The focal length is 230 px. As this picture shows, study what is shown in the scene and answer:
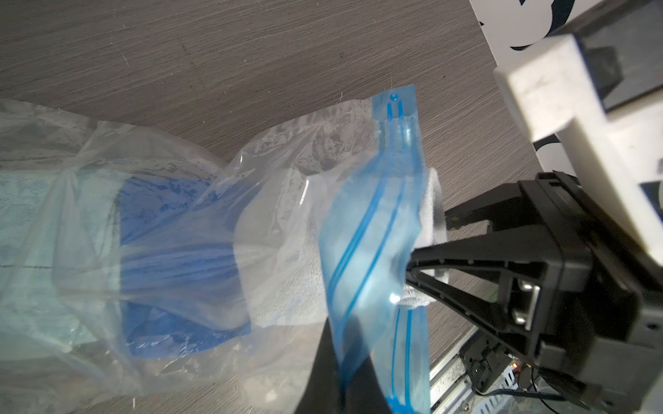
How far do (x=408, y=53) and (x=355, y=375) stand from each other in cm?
44.2

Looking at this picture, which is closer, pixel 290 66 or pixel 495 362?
pixel 290 66

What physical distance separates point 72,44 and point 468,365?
25.21 inches

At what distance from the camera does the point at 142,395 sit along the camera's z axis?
241mm

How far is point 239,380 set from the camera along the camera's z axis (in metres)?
0.264

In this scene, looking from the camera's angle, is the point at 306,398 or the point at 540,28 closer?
the point at 306,398

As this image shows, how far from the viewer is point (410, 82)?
1.265 ft

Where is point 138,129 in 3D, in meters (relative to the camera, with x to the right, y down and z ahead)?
(-0.224, -0.073, 0.260)

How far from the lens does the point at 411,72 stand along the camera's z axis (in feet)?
1.272

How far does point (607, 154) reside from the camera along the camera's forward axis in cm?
8.9

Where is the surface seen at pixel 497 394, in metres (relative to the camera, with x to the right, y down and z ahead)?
(0.246, 0.281, 0.356)

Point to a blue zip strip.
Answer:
[376, 229]

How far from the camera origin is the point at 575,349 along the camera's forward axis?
4.01 inches

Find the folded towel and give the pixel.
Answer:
(294, 272)

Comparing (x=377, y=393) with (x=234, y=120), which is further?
(x=234, y=120)

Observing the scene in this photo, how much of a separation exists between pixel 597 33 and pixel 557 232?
75 millimetres

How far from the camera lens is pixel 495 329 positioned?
0.127m

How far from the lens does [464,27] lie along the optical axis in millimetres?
436

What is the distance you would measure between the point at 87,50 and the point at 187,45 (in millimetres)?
98
